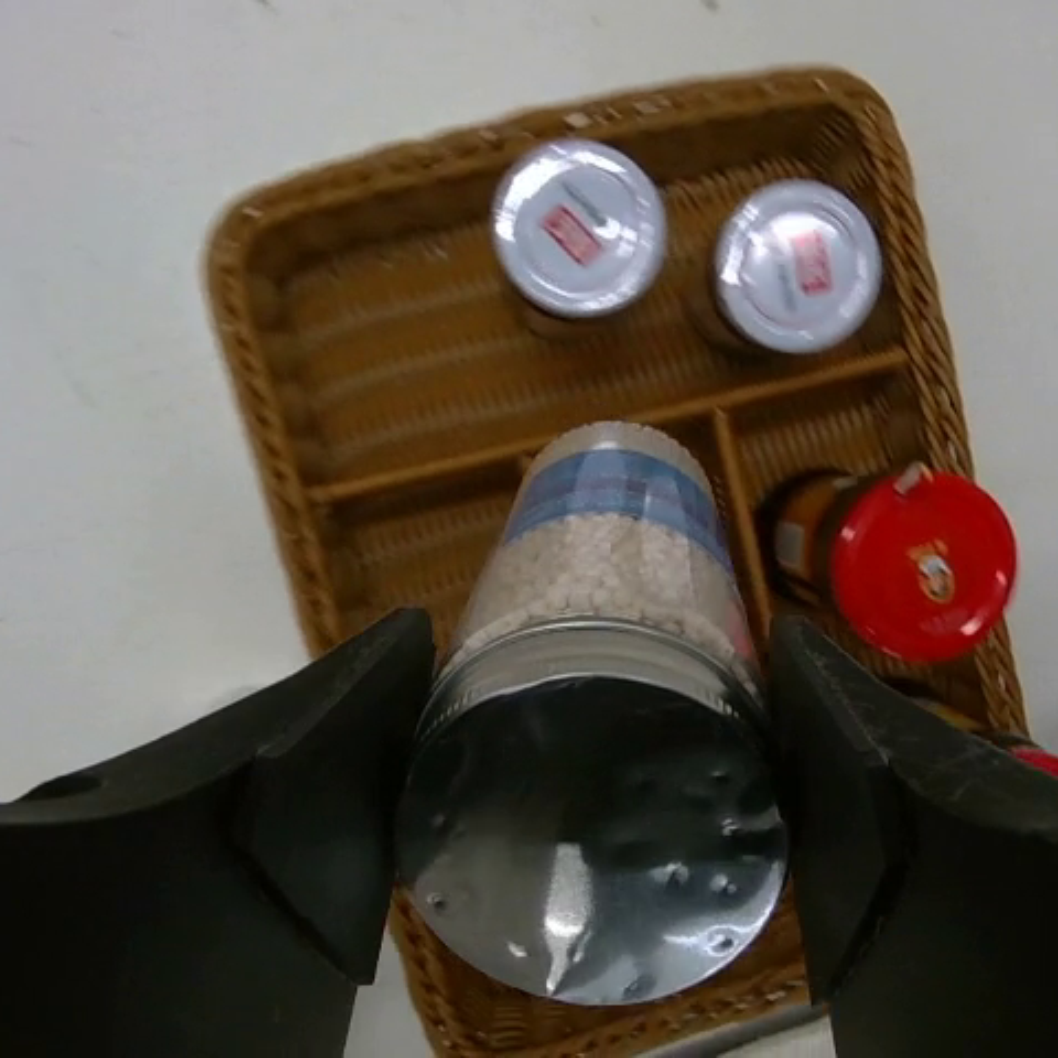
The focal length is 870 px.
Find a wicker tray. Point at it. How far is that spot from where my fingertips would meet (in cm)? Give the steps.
Where the fingertips would meet: pixel (597, 634), depth ≈ 14.9 cm
Wicker tray: pixel (397, 395), depth ≈ 40.2 cm
Forward = object depth − fingertip depth = 40.2 − 14.9 = 25.3 cm
Right of the fingertips ≈ -10.2 cm
Down from the fingertips ≈ -8.3 cm
Distance = √(forward² + right² + down²) = √(25.3² + (-10.2)² + (-8.3)²) = 28.5 cm
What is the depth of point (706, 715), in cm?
11.0
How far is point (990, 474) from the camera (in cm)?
44.4
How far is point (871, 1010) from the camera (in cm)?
8.8
